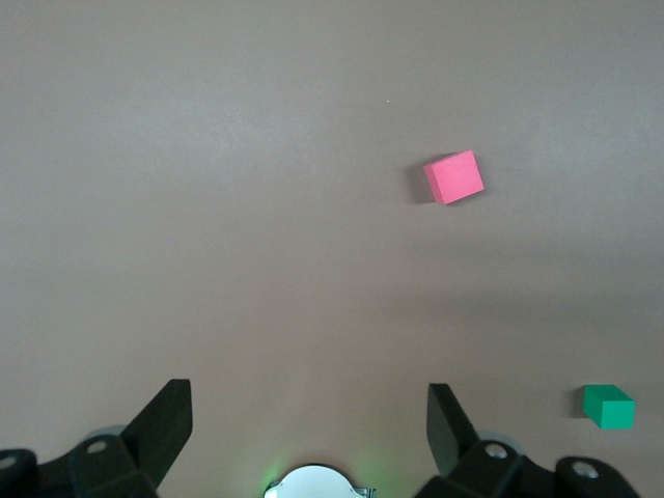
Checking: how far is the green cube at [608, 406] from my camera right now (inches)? 25.0
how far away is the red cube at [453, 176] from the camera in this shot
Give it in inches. 22.4
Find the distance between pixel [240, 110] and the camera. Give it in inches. 24.3
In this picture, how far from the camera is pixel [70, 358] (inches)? 27.8
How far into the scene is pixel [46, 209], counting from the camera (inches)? 25.9
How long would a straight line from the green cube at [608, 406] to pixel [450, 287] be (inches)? 12.3
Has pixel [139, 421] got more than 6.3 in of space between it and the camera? no
